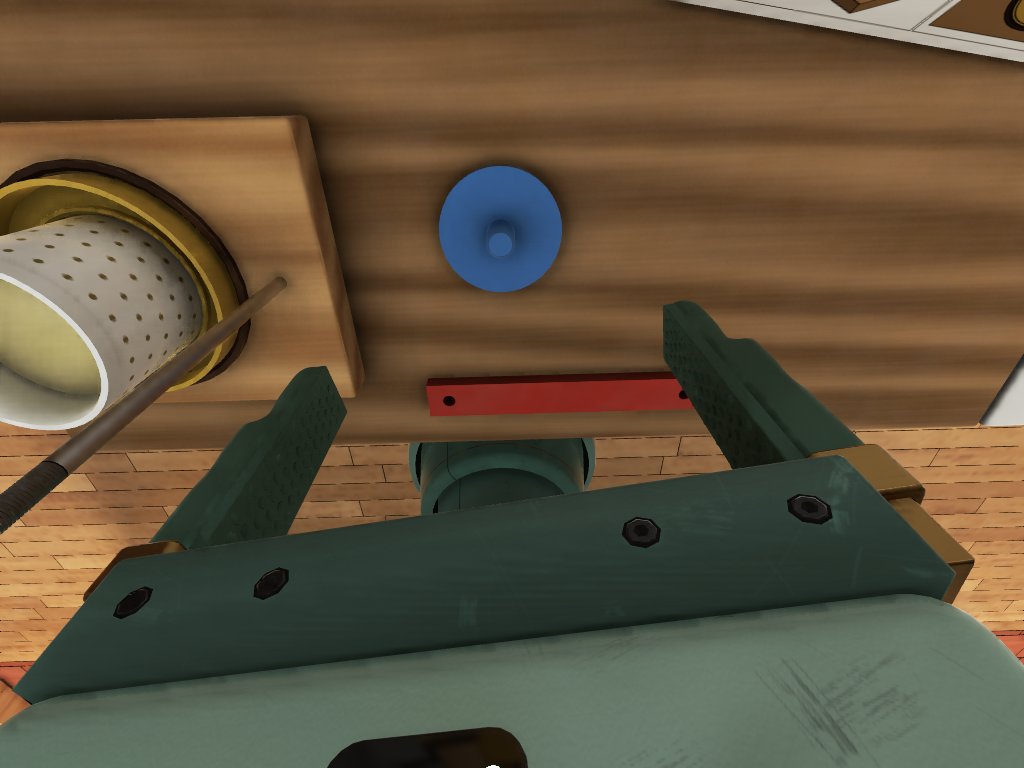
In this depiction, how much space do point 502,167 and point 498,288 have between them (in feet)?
0.251

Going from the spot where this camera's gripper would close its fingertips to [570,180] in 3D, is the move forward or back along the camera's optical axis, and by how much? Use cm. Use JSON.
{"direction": "forward", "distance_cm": 13.8}

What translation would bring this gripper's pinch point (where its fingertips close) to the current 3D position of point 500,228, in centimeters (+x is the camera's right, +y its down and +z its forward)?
(-0.1, -8.5, 11.8)

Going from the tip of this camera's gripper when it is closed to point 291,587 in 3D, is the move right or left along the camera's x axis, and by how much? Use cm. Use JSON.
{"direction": "left", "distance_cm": 2.4}

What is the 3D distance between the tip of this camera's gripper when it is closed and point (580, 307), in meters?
0.199

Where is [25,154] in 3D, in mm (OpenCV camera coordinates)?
(-265, -125, 247)

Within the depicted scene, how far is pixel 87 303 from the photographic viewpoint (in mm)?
212

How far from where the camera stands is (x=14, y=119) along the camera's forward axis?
26.7cm

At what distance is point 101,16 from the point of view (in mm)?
243

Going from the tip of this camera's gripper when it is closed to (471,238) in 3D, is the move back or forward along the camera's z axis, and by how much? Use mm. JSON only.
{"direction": "forward", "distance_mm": 144}

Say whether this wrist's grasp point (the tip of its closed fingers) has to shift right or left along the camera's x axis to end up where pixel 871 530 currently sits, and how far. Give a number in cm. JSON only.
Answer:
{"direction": "right", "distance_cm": 4.7}

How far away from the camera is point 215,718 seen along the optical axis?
48 millimetres

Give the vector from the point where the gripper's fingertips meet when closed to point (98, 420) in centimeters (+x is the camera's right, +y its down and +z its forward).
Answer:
(-13.8, 2.0, 0.5)

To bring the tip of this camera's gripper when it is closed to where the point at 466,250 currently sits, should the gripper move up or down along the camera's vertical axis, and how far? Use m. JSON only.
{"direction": "up", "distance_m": 0.081}

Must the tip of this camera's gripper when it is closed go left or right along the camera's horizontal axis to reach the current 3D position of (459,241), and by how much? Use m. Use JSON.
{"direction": "left", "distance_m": 0.029}

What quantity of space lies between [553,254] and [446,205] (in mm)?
76

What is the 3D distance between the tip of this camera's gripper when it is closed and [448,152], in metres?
0.190

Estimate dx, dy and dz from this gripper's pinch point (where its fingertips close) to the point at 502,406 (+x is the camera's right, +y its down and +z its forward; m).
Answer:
(-0.002, 0.026, 0.216)

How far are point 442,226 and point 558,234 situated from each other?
0.075m

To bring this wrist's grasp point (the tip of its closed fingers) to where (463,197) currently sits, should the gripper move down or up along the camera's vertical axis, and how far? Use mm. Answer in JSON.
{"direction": "up", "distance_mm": 109}
